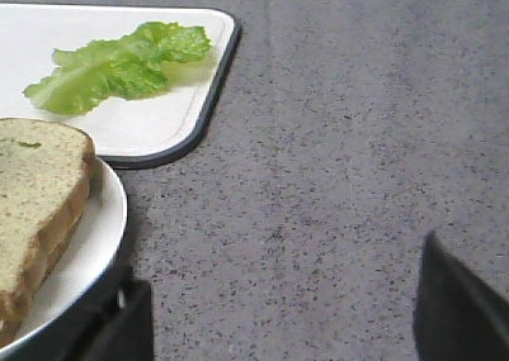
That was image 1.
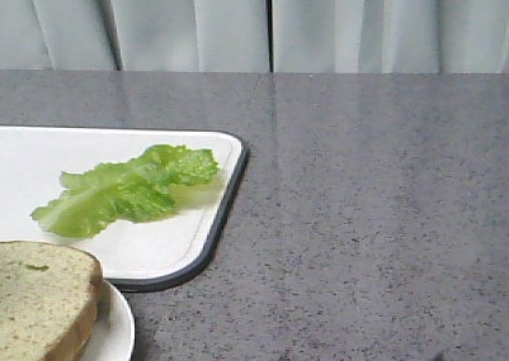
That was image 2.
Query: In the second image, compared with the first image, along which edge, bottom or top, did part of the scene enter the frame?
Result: top
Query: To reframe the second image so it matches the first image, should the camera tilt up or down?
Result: down
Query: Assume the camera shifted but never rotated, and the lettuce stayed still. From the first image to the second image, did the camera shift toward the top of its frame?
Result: yes
